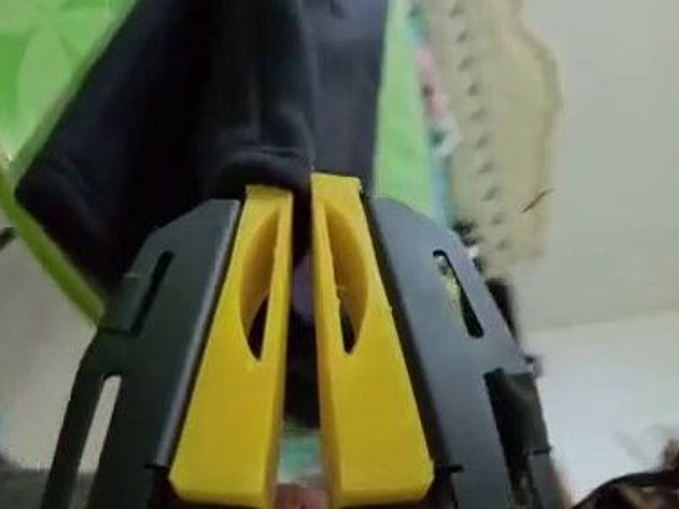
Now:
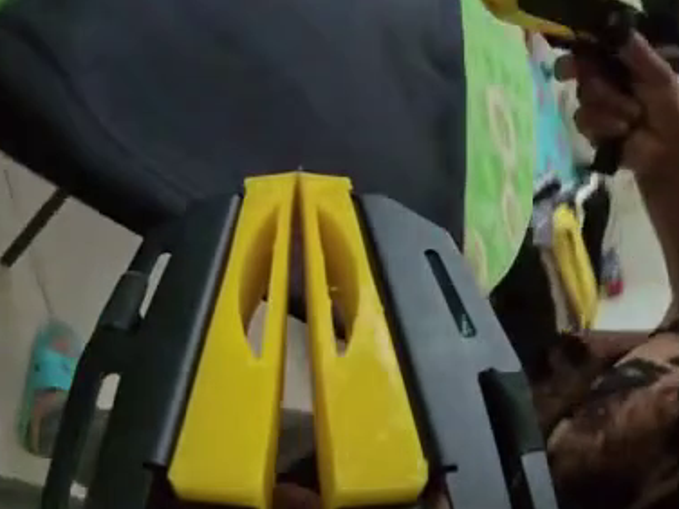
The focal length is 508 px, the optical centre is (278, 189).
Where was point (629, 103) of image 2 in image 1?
moved
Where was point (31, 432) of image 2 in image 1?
out of view
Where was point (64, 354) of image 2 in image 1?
out of view
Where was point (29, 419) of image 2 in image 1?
out of view
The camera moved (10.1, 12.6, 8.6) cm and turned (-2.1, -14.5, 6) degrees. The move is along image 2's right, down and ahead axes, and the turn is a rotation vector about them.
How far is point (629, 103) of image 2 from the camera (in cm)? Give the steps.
In image 1: it moved, so can't triangulate
Depth by eye ≈ 34.5 cm
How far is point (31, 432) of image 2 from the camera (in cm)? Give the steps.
In image 1: out of view, so can't triangulate
Depth by eye ≈ 85.8 cm
